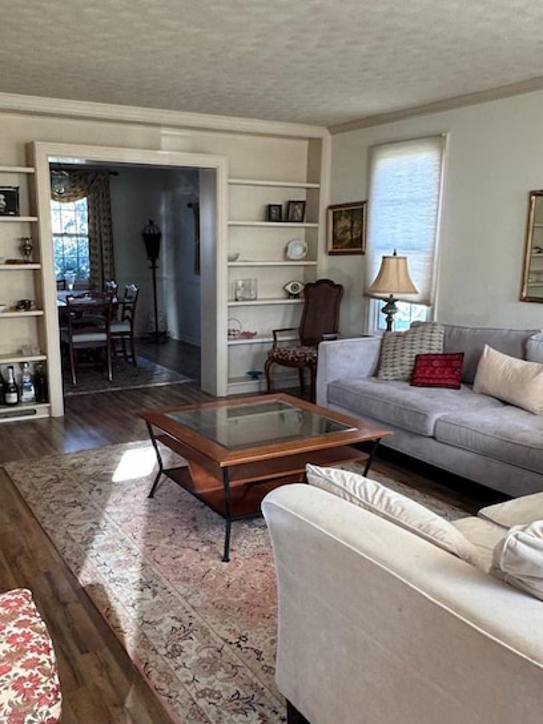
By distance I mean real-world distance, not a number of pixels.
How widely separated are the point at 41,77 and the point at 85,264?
4890mm

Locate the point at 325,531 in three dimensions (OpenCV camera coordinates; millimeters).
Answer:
(128, 410, 1511)

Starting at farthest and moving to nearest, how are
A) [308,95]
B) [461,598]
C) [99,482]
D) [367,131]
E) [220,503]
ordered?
[367,131]
[308,95]
[99,482]
[220,503]
[461,598]

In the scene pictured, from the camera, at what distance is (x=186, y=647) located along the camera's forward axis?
2.26m

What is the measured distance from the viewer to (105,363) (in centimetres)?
735

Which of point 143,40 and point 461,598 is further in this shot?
point 143,40

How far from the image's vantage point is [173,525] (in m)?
3.24

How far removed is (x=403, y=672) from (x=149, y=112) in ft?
16.3

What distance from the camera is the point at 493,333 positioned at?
443 centimetres

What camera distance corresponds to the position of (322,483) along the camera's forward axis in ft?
5.84

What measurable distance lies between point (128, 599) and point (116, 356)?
18.3ft

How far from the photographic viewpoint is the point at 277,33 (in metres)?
3.36

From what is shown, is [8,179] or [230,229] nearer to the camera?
[8,179]

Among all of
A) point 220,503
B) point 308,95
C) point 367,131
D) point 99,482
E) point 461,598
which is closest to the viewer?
point 461,598

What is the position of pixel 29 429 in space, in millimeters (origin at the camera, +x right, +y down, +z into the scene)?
(-1935, 540, 4917)

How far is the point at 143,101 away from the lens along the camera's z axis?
5.00 m

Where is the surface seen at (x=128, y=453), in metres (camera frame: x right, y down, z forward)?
(-1.01, 0.64, 4.35)

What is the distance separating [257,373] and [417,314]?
179 cm

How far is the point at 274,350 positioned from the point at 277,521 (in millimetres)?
4325

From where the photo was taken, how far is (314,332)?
615cm

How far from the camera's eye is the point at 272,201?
6.46 metres

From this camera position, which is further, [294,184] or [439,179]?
[294,184]

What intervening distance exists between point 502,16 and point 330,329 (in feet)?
11.1
